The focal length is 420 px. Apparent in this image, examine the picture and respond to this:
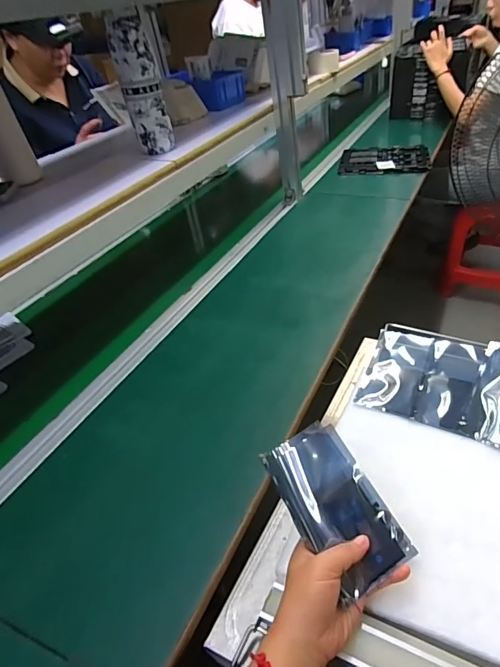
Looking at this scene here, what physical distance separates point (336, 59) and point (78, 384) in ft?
3.89

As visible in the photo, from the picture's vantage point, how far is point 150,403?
0.64m

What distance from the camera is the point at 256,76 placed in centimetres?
110.0

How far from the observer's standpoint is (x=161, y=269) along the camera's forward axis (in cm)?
126.5

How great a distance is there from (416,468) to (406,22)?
1878 millimetres

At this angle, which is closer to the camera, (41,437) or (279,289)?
(41,437)

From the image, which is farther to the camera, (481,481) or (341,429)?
(341,429)

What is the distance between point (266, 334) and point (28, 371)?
0.49 metres

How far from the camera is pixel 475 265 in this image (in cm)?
181.0

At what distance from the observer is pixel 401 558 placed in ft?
1.20

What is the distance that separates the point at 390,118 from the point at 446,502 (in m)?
1.58

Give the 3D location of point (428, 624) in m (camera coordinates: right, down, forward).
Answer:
(0.164, 0.268, 0.353)

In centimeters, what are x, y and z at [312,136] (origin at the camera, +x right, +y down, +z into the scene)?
(32.2, -97.1, 212.2)

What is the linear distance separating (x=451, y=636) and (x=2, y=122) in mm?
882

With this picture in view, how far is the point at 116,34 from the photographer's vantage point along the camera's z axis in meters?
0.70

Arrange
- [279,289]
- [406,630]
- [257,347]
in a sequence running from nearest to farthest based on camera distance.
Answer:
[406,630]
[257,347]
[279,289]

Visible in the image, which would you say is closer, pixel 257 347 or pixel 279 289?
pixel 257 347

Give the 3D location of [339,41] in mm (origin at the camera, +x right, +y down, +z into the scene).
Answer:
(332, -1045, 1543)

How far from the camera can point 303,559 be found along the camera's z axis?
36.3cm

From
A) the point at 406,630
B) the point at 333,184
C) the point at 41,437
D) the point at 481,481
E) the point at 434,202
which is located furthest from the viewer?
the point at 434,202

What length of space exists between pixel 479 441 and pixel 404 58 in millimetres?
1551

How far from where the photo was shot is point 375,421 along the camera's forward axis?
21.07 inches

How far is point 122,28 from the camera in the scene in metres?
0.70
